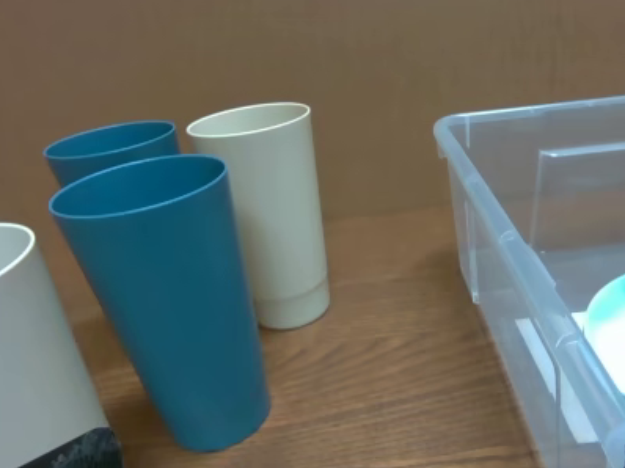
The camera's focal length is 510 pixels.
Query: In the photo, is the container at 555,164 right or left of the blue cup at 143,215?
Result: right
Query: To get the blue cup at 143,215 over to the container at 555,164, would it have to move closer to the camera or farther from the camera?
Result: farther
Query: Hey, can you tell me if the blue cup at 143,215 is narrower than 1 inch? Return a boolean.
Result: False
